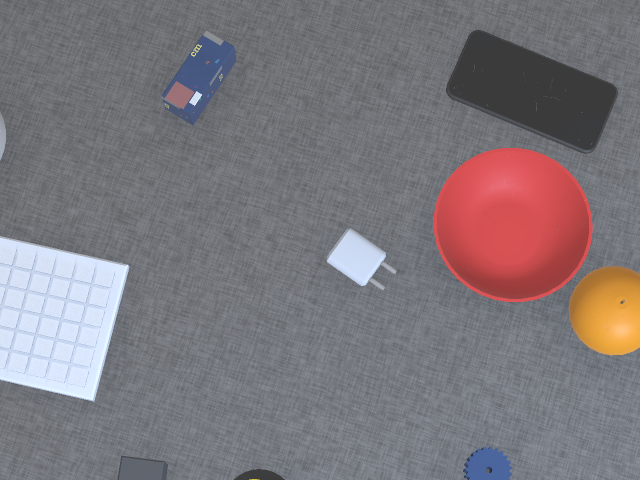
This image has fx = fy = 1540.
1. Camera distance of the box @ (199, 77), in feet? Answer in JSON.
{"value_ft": 4.7}
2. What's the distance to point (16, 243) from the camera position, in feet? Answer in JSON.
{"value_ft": 4.7}
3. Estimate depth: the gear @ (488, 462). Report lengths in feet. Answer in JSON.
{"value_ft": 4.5}
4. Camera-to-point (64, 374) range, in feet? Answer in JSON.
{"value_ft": 4.6}
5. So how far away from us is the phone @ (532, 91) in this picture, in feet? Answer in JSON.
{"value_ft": 4.8}
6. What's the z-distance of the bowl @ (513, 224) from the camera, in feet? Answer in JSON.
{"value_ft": 4.8}
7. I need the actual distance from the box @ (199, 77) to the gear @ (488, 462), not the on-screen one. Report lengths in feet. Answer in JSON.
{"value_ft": 1.5}
